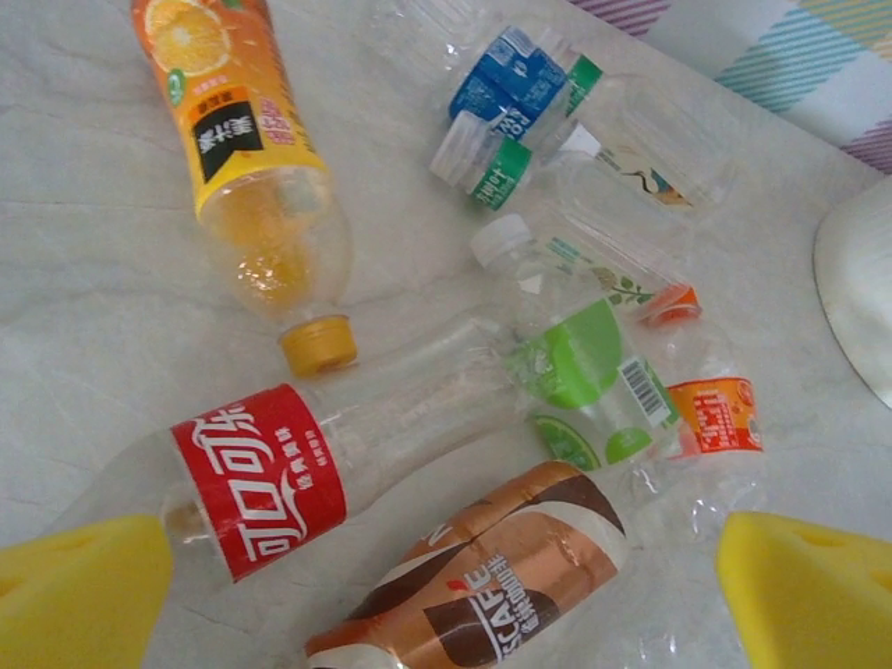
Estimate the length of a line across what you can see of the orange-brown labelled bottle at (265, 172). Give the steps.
Physical size ≈ 5.5 cm
Edge pixels: (194, 198), (316, 155)
Apparent size = √((316 − 194)² + (198 − 155)²) = 129 px
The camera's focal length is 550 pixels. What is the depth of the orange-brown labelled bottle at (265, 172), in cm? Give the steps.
Distance = focal length × physical size ÷ apparent size = 550 × 5.5 ÷ 129 = 23.4 cm
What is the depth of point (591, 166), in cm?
31.9
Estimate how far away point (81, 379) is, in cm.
22.8
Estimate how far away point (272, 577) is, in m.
0.23
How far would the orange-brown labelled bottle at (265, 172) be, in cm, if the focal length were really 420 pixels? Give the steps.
Distance = focal length × physical size ÷ apparent size = 420 × 5.5 ÷ 129 = 17.9 cm
